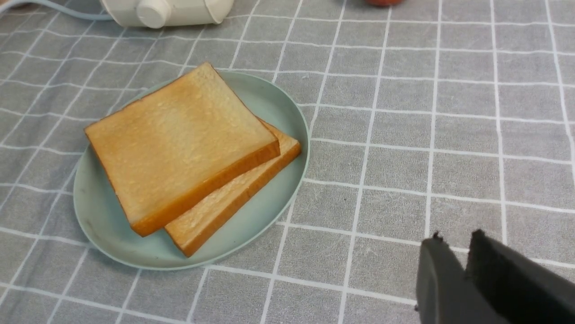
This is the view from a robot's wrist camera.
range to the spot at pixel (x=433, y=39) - 15 inches
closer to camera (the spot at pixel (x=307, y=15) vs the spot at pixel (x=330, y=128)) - the spot at pixel (x=330, y=128)
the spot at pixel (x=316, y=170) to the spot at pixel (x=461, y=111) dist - 5 inches
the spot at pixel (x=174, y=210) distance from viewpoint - 11 inches
